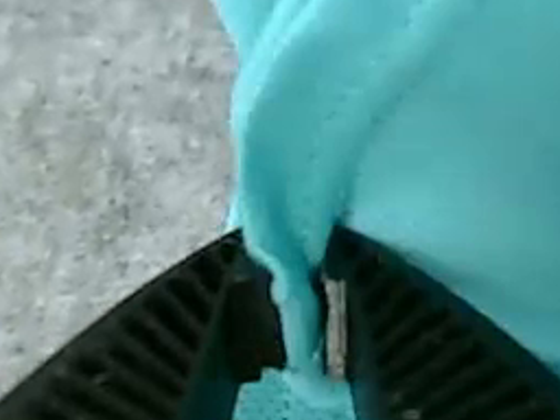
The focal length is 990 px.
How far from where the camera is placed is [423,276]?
117mm

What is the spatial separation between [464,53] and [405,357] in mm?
38

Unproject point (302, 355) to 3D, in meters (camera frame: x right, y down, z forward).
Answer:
(0.003, 0.018, 0.129)

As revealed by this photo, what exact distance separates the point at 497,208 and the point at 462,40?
25 mm

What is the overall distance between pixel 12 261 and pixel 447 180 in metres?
0.059

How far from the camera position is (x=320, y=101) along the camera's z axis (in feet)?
0.390

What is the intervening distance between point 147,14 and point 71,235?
0.110ft

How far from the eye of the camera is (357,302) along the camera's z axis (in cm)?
11.4

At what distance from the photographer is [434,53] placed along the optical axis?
4.64 inches

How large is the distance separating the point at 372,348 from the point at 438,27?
0.038 meters

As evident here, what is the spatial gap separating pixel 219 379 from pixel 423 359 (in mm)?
23

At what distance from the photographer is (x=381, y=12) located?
0.370 ft

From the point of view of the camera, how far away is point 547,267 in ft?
0.440

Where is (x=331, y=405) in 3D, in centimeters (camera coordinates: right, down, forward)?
(0.7, 2.6, 13.9)

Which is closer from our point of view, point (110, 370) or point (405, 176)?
point (110, 370)

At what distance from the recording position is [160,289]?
11.5 centimetres

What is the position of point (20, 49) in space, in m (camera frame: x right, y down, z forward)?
(-0.032, -0.020, 0.123)

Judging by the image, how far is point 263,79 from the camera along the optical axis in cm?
11.5

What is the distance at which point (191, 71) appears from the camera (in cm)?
12.3
